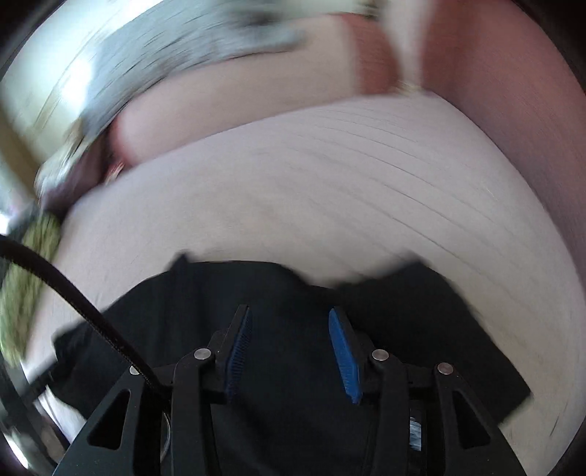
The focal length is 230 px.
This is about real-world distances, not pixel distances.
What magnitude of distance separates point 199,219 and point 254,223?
0.274 feet

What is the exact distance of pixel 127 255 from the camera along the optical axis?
0.922ft

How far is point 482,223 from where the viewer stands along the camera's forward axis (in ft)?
0.54

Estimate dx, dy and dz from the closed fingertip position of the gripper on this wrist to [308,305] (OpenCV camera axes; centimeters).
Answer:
(1.2, 0.1, 2.9)

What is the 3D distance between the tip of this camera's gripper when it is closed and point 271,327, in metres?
0.03

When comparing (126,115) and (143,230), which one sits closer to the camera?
(143,230)

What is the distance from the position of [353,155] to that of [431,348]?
227 mm

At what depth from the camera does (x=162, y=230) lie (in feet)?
0.93

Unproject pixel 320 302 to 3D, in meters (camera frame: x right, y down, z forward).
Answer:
(0.022, 0.036, 0.159)

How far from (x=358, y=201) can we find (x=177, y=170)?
0.34m

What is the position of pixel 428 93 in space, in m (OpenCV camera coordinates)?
(0.303, -0.348, 0.331)

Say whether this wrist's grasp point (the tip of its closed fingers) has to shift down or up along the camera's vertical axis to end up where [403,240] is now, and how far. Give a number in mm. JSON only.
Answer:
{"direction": "up", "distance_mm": 47}

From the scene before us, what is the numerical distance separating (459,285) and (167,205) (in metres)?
0.38

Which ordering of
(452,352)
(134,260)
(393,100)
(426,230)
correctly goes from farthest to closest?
1. (393,100)
2. (134,260)
3. (426,230)
4. (452,352)

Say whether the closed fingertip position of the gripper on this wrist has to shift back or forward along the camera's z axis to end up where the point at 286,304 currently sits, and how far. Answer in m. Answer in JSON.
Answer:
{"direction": "forward", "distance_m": 0.032}

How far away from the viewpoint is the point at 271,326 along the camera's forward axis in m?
0.15

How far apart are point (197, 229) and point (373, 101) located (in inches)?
14.80

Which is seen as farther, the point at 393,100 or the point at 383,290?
the point at 393,100

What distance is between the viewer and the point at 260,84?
38.8 cm

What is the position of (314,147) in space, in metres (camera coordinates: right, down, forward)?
(0.033, -0.143, 0.282)

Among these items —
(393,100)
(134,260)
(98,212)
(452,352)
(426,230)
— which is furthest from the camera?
(98,212)

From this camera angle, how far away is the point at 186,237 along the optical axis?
25.6cm

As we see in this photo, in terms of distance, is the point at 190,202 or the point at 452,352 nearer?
the point at 452,352

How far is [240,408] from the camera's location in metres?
0.12

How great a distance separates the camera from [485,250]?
0.496 feet

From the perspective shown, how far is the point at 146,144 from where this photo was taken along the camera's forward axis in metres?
0.48

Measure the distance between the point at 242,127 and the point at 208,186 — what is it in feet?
0.59
